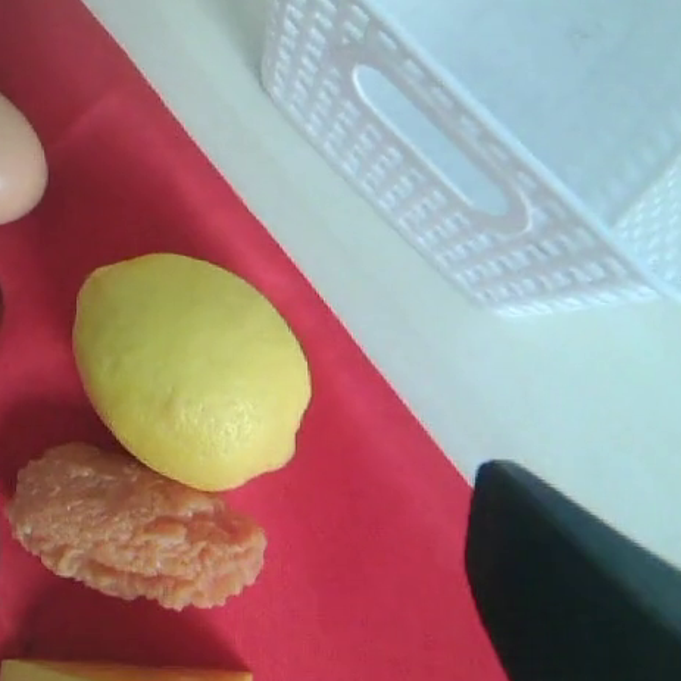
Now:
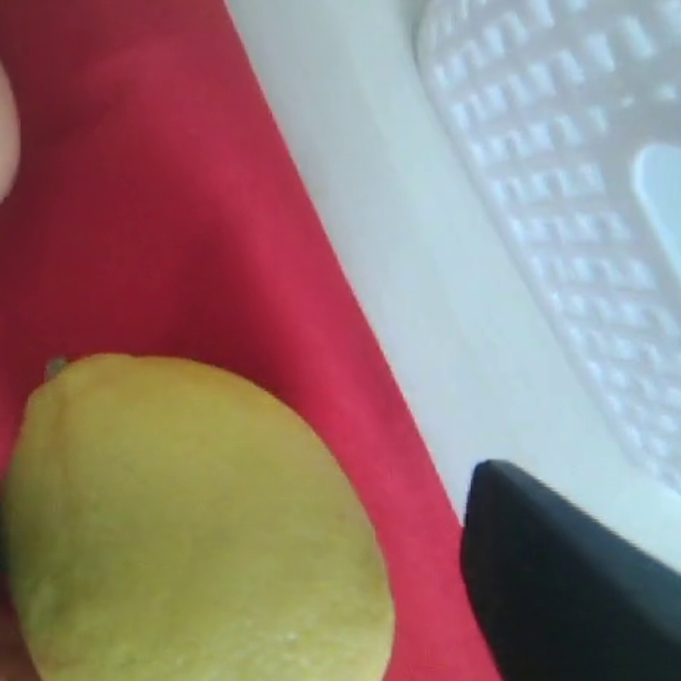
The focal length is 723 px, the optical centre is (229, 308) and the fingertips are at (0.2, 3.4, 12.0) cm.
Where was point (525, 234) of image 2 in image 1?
[352, 169]
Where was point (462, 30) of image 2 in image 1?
[271, 55]
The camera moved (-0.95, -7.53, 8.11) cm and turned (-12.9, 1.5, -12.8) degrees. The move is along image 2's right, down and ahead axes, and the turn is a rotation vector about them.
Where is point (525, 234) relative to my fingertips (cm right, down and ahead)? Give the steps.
Same point in image 1: (352, 169)
Lens distortion: small
Without the rotation = (352, 169) rotated by (12.9, -1.5, 12.8) degrees = (389, 24)
Shift in y = 24 - 234 = -210 px
Pixels from centre = 24 - 308 = -284 px
Depth = (focal length × move down - pixels from centre × move ahead) / shift = (723 × (-7.53) - (-284) × 8.11) / (-210) = (-5444.19 - (-2303.24)) / (-210) = -3140.95 / (-210) = 15.0 cm
Right of the camera = (x - centre x) × depth / focal length = (525 - 229) × 15.0 / 723 = 6.1 cm
Down from the camera = (y - centre y) × depth / focal length = (234 - 308) × 15.0 / 723 = -1.5 cm
Offset = (right, down, depth) - fingertips = (6.1, -1.5, 15.0) - (0.2, 3.4, 12.0) = (5.9, -4.9, 3.0) cm
Between the fingers? no
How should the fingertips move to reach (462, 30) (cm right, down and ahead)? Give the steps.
Same point in image 1: (271, 55)
Lens distortion: small
Without the rotation = (271, 55) rotated by (12.9, -1.5, 12.8) degrees = (336, -129)
Shift in y = -129 - 30 = -159 px
Pixels from centre = -129 - 308 = -437 px
Depth = (focal length × move down - pixels from centre × move ahead) / shift = (723 × (-7.53) - (-437) × 8.11) / (-159) = (-5444.19 - (-3544.07)) / (-159) = -1900.12 / (-159) = 12.0 cm
Right of the camera = (x - centre x) × depth / focal length = (462 - 229) × 12.0 / 723 = 3.9 cm
Down from the camera = (y - centre y) × depth / focal length = (30 - 308) × 12.0 / 723 = -4.6 cm
Offset = (right, down, depth) - fingertips = (3.9, -4.6, 12.0) - (0.2, 3.4, 12.0) = (3.7, -8.0, 0.0) cm
Between the fingers? no
